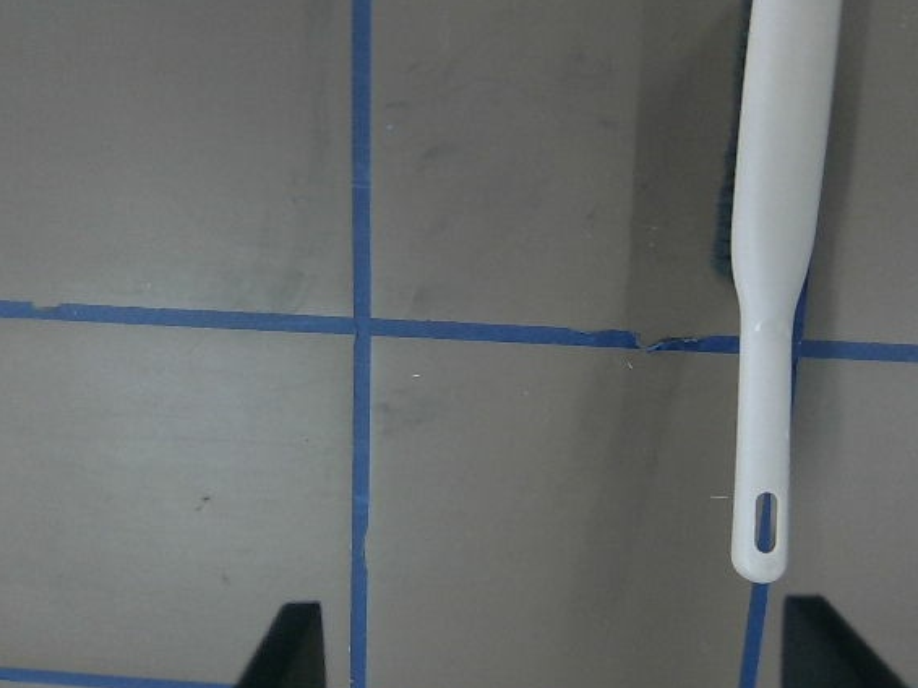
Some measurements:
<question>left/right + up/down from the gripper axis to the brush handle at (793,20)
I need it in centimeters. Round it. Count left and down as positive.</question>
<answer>-12, -19</answer>
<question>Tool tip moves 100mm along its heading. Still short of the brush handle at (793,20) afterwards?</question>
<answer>yep</answer>
